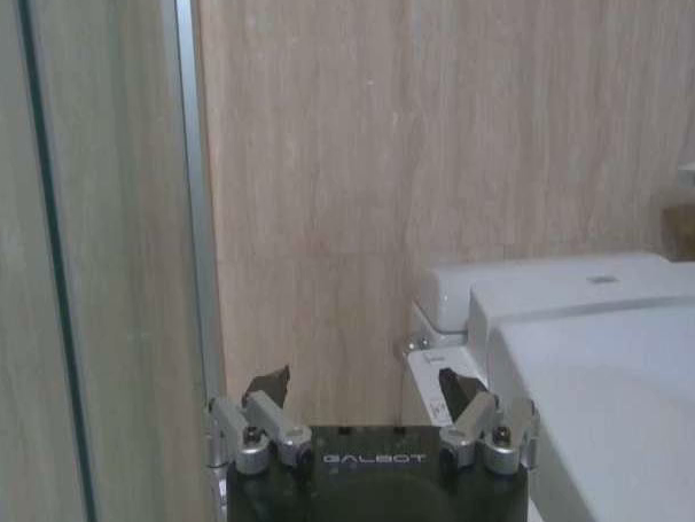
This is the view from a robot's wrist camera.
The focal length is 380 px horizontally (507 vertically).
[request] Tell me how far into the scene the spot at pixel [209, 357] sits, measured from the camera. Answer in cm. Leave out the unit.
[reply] 67.8
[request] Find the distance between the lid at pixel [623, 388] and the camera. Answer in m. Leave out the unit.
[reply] 0.385
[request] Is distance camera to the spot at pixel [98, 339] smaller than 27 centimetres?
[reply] no
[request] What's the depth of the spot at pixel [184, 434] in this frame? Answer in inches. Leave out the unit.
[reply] 25.9
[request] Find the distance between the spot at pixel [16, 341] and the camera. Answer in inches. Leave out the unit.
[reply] 25.1
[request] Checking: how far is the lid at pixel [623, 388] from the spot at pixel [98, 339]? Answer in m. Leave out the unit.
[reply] 0.767
